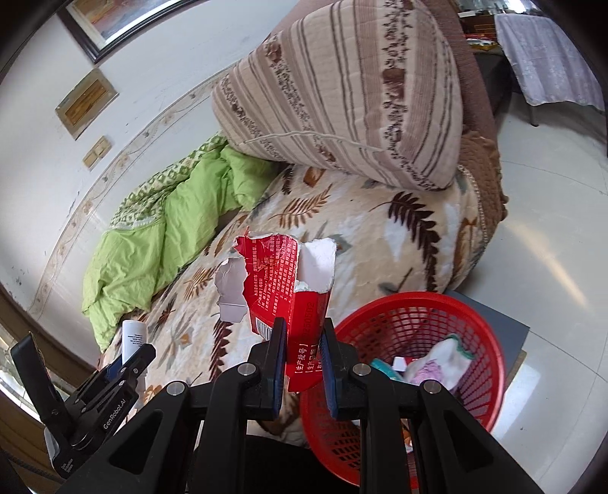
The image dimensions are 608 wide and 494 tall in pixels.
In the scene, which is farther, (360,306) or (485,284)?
(485,284)

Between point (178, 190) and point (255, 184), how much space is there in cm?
35.7

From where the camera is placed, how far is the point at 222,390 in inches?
2.54

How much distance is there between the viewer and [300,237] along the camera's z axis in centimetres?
46.1

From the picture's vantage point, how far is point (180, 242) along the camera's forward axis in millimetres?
769

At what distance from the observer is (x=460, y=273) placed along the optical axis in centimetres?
36.4

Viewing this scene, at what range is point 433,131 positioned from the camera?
0.221 m

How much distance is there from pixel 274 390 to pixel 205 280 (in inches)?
22.77

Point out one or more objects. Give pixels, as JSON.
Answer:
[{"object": "red mesh basket", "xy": [486, 380]}, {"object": "torn red carton", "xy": [293, 281]}]

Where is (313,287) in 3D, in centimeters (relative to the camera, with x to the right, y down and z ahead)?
(0.6, 1.0, 9.4)

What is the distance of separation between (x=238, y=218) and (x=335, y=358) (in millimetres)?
756

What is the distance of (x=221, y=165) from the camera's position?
0.794m

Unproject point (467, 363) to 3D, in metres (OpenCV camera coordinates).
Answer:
(0.171, 0.103, 0.178)

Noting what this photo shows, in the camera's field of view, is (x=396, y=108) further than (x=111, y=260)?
No

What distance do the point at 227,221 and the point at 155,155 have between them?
21.73 inches

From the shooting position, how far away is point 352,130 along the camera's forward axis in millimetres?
308

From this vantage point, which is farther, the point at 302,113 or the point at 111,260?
the point at 111,260

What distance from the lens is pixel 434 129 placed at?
0.220 metres
